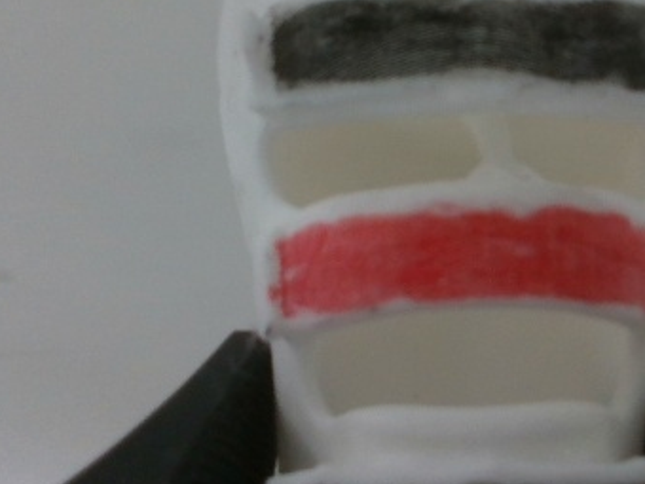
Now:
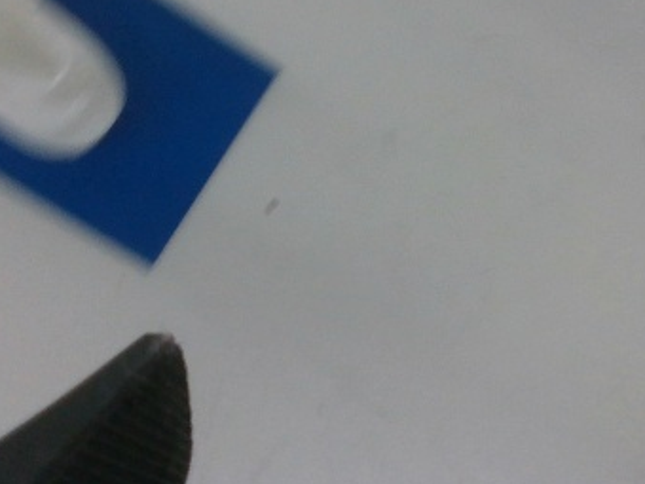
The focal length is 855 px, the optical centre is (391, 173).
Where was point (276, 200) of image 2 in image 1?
out of view
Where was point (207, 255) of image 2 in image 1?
out of view
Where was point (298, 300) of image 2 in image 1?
[5, 424]
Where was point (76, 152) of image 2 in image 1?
out of view
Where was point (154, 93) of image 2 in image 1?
out of view
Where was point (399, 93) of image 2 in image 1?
[132, 32]
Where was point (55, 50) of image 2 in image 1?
out of view
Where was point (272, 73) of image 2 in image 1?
out of view
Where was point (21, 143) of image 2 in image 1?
out of view
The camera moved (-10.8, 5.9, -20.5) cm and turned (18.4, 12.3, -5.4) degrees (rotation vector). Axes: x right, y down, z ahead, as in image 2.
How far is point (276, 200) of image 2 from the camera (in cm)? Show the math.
In image 1: out of view, so can't triangulate
Estimated depth ≈ 37.4 cm
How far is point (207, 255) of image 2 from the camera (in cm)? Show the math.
In image 1: out of view, so can't triangulate
Estimated depth ≈ 36.3 cm
